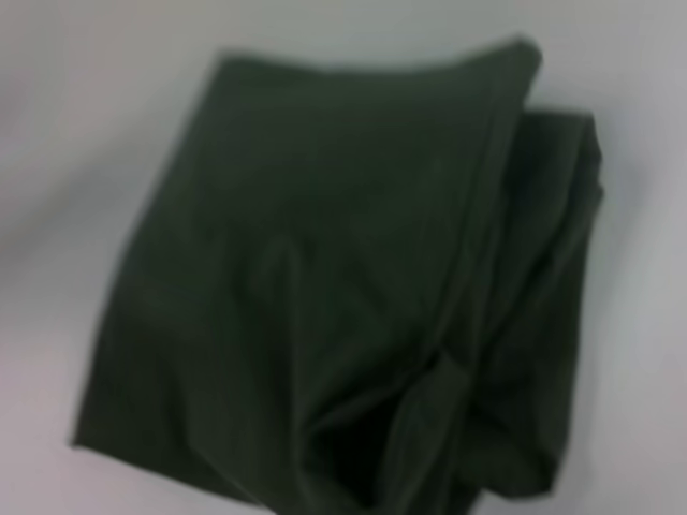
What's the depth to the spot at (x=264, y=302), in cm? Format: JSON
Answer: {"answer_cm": 30.6}
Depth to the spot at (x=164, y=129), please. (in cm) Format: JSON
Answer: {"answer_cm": 43.2}
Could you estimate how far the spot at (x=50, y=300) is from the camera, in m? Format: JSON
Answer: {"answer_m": 0.396}
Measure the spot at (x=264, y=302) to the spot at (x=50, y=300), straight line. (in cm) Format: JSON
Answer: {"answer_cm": 16.6}
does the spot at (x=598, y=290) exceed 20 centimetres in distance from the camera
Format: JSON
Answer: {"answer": true}
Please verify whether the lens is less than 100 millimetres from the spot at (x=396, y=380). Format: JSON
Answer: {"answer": false}
